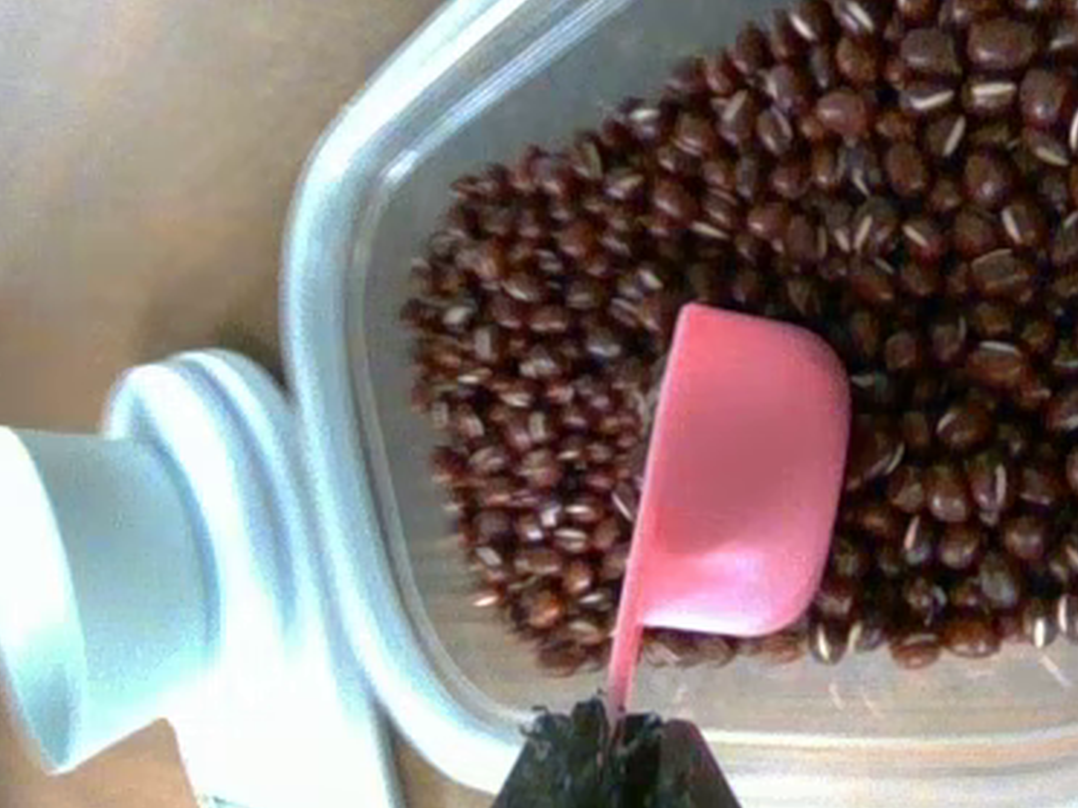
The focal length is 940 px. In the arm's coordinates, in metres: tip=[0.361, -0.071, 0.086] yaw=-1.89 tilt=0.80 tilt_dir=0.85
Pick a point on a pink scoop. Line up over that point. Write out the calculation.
Pink scoop: pixel (749, 435)
Where the gripper would land: (889, 635)
Offset right in the picture ~ -0.006 m
Offset up in the picture ~ 0.031 m
Picture right, in the arm's axes = (cos(yaw), sin(yaw)) = (cos(-1.89), sin(-1.89)) = (-0.314, -0.949)
Picture up, in the arm's axes = (-sin(yaw), cos(yaw)) = (0.949, -0.314)
Move = offset right * picture right + offset up * picture up = -0.006 * (-0.314, -0.949) + 0.031 * (0.949, -0.314) = (0.031, -0.004) m
New position = tip + move = (0.361, -0.071) + (0.031, -0.004) = (0.392, -0.075) m
Length of the move = sqrt(0.031**2 + (-0.004)**2) = 0.031 m
Lined up to begin with (within 0.02 m)? 0.031 >= 0.02, so no
